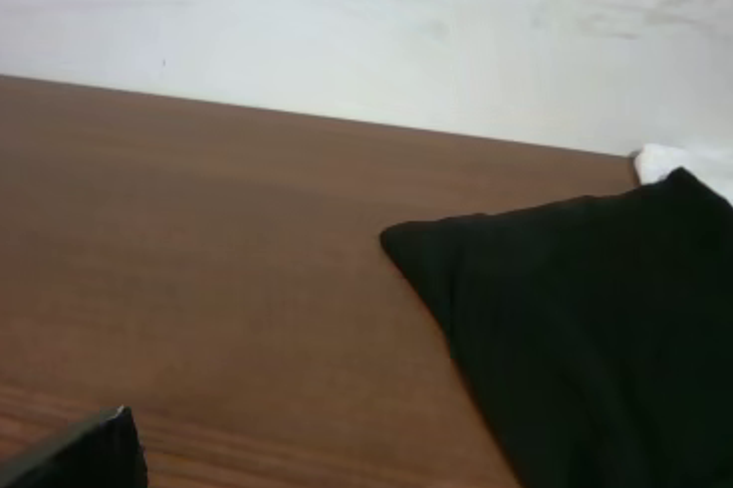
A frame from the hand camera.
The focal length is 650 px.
Question: In order to align with the black cloth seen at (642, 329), should the arm translate left or right?
Answer: The answer is right.

Question: Along the gripper's pointing direction, would the black cloth lie beyond a 300 mm advance? True or false?
Answer: false

